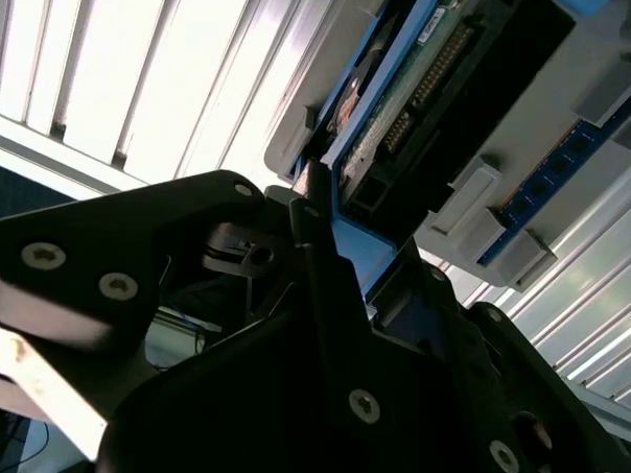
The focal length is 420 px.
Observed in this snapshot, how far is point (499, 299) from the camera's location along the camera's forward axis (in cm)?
32.7

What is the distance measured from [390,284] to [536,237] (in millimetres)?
202

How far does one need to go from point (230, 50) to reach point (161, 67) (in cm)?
4.2

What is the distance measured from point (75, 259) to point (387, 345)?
0.063 meters

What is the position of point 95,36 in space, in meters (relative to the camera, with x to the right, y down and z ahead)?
(-0.125, -0.114, 0.233)

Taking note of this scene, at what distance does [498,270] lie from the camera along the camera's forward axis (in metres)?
0.296

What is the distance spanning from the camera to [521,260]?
11.02 inches

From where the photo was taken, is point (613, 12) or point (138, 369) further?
point (613, 12)

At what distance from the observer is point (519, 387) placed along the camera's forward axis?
0.101 m

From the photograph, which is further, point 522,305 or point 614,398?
point 614,398

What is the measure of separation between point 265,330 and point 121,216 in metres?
0.039

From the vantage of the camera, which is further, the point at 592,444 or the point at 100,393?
the point at 592,444

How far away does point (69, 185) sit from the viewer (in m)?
0.280

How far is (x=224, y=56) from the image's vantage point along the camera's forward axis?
238 millimetres

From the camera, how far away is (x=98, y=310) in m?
0.066

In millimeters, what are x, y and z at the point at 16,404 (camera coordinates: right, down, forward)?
(-56, 31, 76)

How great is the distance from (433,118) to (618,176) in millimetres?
231

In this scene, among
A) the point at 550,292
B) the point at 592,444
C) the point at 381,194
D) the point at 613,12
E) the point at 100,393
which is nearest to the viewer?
the point at 100,393

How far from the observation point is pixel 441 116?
104mm

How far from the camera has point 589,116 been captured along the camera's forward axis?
23.0 centimetres

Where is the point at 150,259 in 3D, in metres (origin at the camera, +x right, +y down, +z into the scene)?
(-0.032, 0.004, 0.079)

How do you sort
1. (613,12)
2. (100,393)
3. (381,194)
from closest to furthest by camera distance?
(100,393)
(381,194)
(613,12)

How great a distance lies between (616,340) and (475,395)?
14.11 inches
